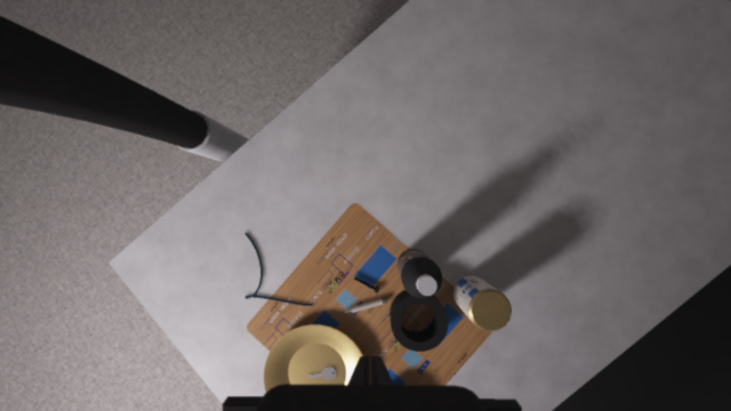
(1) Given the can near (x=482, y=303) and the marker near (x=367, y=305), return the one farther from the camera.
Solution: The marker.
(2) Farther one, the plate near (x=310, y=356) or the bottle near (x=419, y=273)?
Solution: The plate.
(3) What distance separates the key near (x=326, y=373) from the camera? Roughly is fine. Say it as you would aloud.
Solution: Twenty-four inches.
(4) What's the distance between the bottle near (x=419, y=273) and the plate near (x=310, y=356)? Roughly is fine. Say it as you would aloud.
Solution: Thirteen inches.
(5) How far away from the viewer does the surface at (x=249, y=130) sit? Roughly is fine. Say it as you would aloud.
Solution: Fifty-four inches.
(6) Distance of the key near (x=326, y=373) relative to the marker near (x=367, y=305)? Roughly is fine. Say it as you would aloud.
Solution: Seven inches.
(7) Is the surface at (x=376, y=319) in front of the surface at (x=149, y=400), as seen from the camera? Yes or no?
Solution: Yes.
